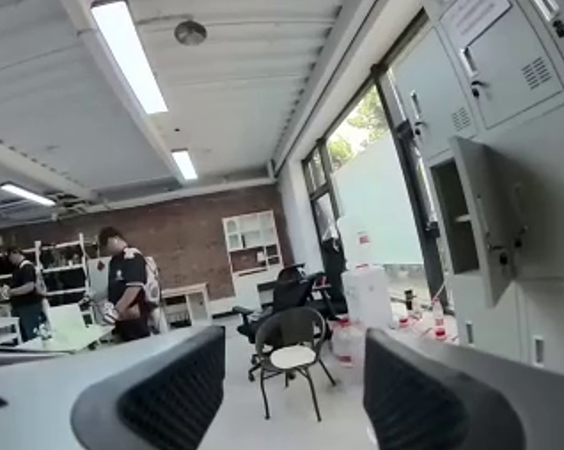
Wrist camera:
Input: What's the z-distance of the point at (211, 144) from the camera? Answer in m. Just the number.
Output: 3.846
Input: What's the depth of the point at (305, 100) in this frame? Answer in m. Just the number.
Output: 2.864
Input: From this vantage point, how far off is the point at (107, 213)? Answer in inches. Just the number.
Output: 182.7
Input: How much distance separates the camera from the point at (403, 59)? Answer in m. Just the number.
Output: 0.897
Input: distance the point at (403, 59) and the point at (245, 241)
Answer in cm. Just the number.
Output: 413.1
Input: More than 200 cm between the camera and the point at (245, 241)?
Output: Yes
